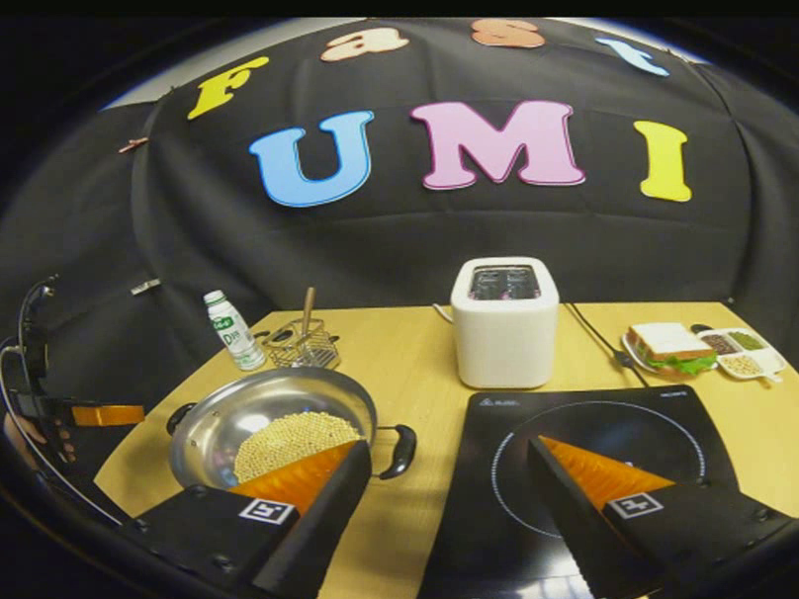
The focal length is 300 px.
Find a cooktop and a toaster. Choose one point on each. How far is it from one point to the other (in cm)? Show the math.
Cooktop: pixel (516, 492), depth ≈ 21.3 cm
Toaster: pixel (504, 320), depth ≈ 31.9 cm
Difference across the image ≈ 16.8 cm
Depth difference = 31.9 - 21.3 = 10.6 cm
Distance = sqrt(difference across the image^2 + depth difference^2) = sqrt(16.8^2 + 10.6^2) = 19.9 cm
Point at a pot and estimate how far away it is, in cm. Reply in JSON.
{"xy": [270, 430], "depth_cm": 32.5}
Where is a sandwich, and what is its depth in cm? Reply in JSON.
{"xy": [668, 348], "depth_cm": 33.2}
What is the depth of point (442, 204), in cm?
61.6
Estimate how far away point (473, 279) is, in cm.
39.8
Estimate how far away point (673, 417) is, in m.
0.24
